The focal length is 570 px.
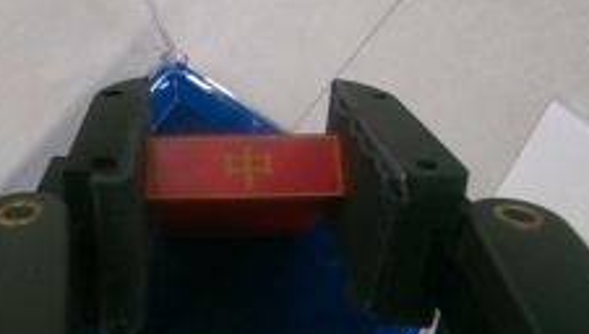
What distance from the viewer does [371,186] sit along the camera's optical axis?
95mm

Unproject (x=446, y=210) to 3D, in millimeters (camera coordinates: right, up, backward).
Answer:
(22, -6, -87)

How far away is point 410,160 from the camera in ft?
0.287

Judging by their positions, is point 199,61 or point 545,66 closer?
point 199,61

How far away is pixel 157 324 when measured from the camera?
0.382 ft

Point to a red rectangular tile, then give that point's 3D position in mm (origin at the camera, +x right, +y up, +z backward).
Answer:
[246, 168], at (-9, 0, -103)

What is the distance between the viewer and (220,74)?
0.157 m

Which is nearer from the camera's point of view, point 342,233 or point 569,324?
point 569,324

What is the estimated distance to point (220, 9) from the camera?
16.5cm

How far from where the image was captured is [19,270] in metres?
0.062

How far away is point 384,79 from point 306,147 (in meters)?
0.067

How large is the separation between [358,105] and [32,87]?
92mm

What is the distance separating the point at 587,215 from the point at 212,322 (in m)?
0.105

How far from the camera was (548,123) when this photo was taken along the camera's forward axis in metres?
0.171

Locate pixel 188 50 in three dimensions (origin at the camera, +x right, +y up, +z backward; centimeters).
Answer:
(-3.0, 3.3, -15.8)

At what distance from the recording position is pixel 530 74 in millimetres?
176

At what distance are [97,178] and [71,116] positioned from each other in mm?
76

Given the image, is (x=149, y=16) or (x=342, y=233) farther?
(x=149, y=16)
